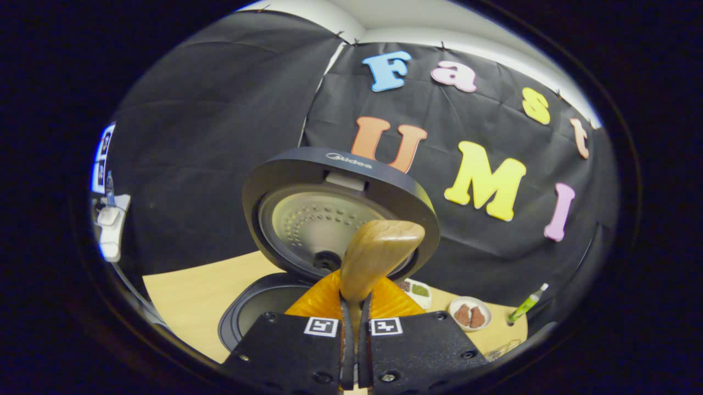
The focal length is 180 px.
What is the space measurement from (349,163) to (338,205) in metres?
0.049

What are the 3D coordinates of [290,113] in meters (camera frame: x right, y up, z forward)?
(-0.323, 0.514, 0.761)

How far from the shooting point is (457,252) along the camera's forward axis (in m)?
0.623

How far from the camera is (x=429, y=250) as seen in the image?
16.6 cm

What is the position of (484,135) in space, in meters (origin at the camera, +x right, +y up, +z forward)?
(0.578, 0.325, 0.557)

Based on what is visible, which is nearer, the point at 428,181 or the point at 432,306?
the point at 432,306

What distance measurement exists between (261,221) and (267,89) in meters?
0.970

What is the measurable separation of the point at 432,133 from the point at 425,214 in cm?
67.8

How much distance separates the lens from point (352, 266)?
0.280ft

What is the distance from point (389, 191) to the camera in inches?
4.83

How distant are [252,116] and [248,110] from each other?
4.9 centimetres

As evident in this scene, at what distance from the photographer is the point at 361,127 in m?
0.723

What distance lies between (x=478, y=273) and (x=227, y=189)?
1.386 metres

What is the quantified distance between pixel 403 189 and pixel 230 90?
1098 millimetres

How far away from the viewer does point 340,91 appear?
718 mm

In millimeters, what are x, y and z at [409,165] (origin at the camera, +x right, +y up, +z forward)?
(239, 169, 696)

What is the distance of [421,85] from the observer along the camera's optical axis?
24.01 inches

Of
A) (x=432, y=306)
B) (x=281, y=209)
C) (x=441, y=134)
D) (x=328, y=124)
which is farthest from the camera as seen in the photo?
(x=328, y=124)

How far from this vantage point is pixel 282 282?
0.244 meters

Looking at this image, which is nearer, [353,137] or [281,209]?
[281,209]

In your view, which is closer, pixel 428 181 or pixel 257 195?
pixel 257 195

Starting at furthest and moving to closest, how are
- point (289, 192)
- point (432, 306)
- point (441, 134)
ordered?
point (441, 134) > point (432, 306) > point (289, 192)

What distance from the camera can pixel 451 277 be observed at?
0.628 metres
